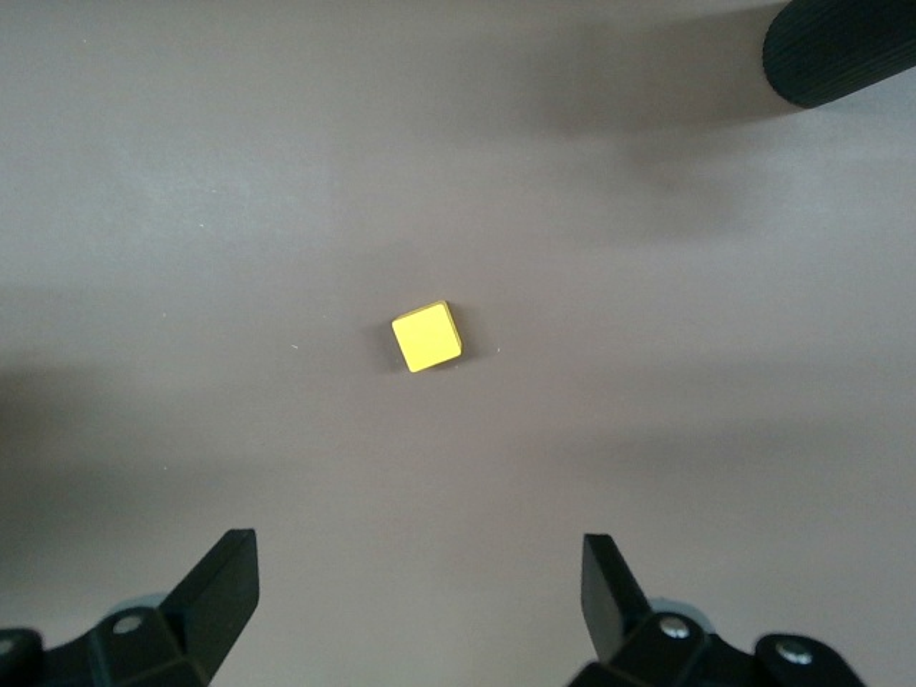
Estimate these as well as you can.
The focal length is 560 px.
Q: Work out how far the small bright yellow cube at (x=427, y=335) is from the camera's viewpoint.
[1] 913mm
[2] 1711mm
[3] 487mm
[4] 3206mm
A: 3
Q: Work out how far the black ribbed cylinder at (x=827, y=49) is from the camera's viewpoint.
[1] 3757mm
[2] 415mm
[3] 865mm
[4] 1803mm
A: 2
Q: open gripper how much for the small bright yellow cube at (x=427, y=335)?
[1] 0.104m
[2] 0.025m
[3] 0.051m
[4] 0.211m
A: 3
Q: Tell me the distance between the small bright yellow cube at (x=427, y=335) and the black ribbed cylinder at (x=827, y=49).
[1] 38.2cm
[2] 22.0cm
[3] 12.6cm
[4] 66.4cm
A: 1
